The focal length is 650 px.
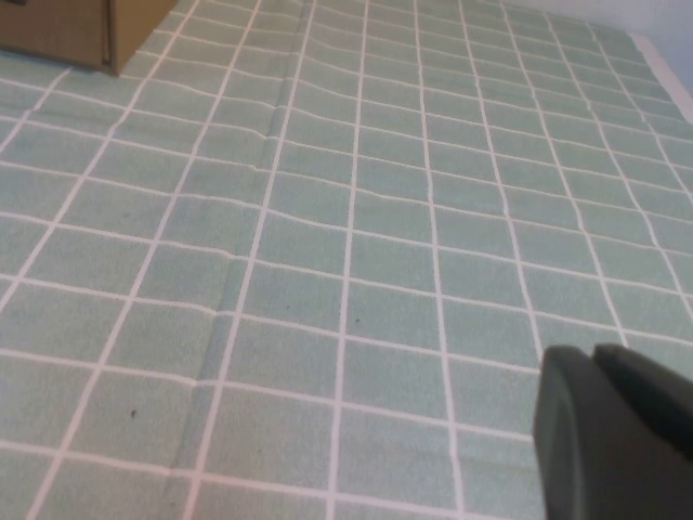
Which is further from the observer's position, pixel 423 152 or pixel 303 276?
pixel 423 152

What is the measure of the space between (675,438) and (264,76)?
16.68 inches

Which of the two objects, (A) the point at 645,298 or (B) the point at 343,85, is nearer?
(A) the point at 645,298

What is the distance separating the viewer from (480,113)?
1.606ft

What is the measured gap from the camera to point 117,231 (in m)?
0.317

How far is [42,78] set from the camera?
0.406 m

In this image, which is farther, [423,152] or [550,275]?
[423,152]

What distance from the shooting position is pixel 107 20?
40.0 centimetres

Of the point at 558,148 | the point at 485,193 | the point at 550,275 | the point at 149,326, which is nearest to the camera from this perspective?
the point at 149,326

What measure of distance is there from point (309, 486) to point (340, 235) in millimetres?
148

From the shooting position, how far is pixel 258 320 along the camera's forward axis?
0.292 m

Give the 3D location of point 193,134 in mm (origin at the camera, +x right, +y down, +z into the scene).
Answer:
(-87, -79, 393)

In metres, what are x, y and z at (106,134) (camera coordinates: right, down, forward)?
(-0.132, -0.075, 0.375)

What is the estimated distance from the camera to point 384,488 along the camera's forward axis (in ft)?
0.796

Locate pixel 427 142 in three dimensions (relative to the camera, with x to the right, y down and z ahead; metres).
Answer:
(0.060, -0.084, 0.442)

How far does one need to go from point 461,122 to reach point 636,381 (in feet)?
1.302

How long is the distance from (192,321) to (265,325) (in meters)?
0.032

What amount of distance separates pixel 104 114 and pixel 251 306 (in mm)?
174

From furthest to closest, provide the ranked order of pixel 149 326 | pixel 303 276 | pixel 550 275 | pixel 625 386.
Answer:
pixel 550 275 > pixel 303 276 > pixel 149 326 > pixel 625 386

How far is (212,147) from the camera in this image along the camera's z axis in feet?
1.269

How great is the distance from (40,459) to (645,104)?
535 millimetres

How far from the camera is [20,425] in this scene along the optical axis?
0.233 meters

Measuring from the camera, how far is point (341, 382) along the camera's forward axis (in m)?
0.275
